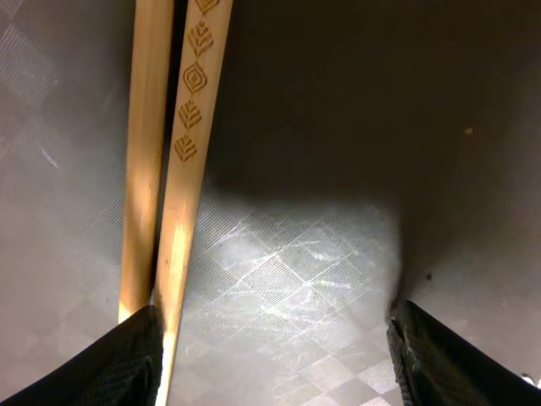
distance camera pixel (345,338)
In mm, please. about 103 mm
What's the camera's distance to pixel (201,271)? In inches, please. about 3.7 in
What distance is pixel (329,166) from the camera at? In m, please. about 0.080 m
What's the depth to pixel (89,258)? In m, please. about 0.094 m
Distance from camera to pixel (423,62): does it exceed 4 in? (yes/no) no
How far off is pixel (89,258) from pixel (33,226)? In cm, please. about 1.5 cm
